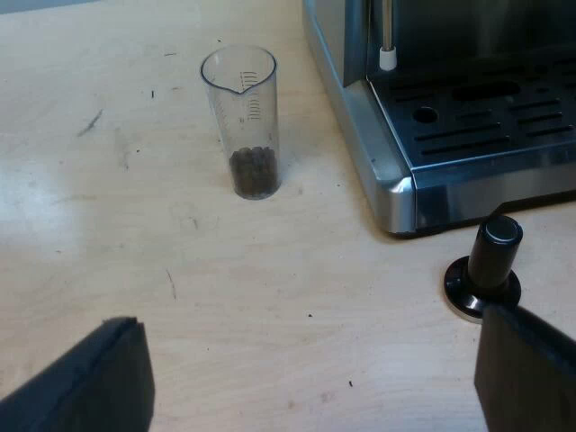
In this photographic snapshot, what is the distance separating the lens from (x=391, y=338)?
1.186 ft

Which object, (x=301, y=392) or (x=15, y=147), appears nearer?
(x=301, y=392)

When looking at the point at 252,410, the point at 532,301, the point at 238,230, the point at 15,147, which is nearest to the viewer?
the point at 252,410

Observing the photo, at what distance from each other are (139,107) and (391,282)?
0.991 ft

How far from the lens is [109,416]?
99 mm

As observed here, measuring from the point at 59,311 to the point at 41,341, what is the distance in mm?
24

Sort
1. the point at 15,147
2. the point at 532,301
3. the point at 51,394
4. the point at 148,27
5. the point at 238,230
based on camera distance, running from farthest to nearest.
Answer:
the point at 148,27, the point at 15,147, the point at 238,230, the point at 532,301, the point at 51,394

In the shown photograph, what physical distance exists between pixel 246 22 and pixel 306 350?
412 mm

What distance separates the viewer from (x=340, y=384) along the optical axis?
34.3cm

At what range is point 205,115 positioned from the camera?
517 millimetres

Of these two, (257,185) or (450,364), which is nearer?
(450,364)

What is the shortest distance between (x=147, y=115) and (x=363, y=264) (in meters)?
0.262

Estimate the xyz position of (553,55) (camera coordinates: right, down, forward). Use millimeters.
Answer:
(214, -145, 456)

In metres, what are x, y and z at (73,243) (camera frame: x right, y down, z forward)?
(-0.172, 0.011, 0.425)

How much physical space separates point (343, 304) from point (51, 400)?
306 millimetres

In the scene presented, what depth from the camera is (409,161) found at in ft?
1.262

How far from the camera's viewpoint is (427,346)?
0.357 m

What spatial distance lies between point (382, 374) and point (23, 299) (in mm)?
258

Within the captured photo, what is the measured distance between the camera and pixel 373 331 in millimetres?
365

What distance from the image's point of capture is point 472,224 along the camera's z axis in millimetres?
418

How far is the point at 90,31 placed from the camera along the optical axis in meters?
0.620

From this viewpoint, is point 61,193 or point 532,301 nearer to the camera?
point 532,301

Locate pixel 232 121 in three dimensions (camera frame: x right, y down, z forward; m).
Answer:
(-0.043, -0.075, 0.377)
